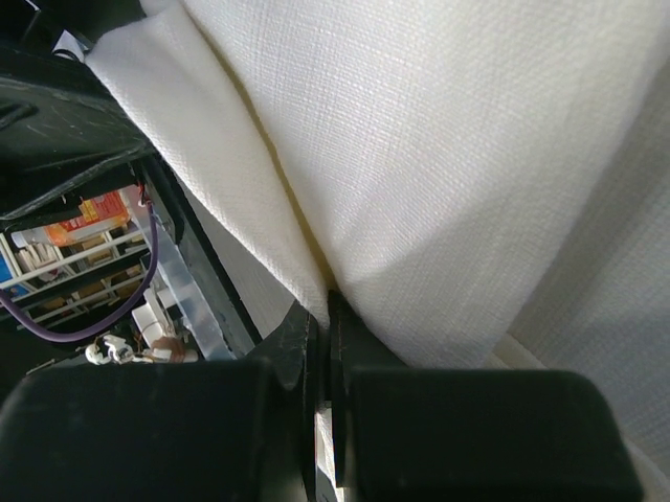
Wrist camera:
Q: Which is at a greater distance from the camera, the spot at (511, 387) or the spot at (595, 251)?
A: the spot at (595, 251)
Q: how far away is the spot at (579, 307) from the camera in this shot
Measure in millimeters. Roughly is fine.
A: 70 mm
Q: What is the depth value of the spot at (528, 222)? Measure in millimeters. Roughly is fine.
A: 63 mm
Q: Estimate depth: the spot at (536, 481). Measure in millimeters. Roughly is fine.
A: 29 mm
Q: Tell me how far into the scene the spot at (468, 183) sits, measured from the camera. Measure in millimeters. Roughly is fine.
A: 68 mm
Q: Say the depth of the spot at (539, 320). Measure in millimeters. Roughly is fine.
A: 78 mm
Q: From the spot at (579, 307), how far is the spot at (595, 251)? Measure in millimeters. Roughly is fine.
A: 12 mm
